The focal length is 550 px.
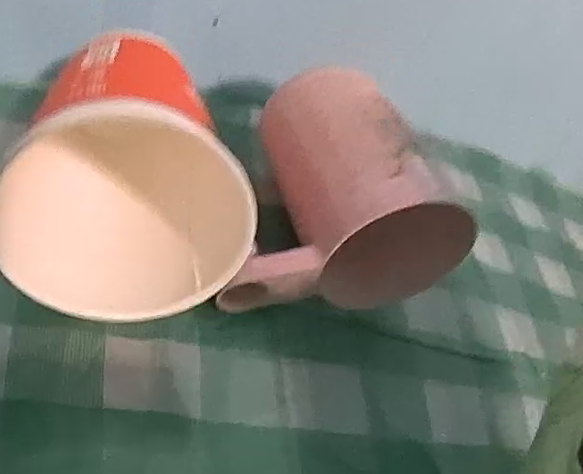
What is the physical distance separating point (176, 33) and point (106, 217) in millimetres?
138

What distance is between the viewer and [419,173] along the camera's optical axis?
0.693ft

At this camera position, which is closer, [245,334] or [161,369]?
[161,369]

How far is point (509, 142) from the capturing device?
40.8cm

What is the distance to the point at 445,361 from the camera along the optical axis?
10.12 inches

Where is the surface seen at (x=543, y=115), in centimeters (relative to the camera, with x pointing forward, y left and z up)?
(38.9, -19.4, 10.4)

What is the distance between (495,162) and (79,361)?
13.75 inches

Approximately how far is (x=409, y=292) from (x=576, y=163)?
0.941 feet

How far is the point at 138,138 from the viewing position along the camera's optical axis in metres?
0.161

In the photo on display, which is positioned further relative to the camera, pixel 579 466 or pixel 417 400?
pixel 417 400

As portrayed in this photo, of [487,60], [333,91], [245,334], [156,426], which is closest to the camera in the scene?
[156,426]

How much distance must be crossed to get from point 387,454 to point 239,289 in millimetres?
89

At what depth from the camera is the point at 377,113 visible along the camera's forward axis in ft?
0.766

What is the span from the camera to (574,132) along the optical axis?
40.9 cm

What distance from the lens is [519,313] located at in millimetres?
311

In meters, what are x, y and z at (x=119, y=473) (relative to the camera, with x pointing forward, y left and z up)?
(0.159, 0.055, -0.075)

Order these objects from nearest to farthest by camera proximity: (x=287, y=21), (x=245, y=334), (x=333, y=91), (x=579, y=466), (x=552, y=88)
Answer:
(x=579, y=466) → (x=245, y=334) → (x=333, y=91) → (x=287, y=21) → (x=552, y=88)

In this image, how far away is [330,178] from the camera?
218 mm

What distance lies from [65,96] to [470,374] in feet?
0.713

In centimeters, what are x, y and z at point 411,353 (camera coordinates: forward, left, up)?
(24.9, -5.7, -5.1)

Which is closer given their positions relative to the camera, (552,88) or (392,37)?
(392,37)

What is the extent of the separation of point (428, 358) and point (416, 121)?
0.615 ft

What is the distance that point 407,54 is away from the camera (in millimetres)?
329
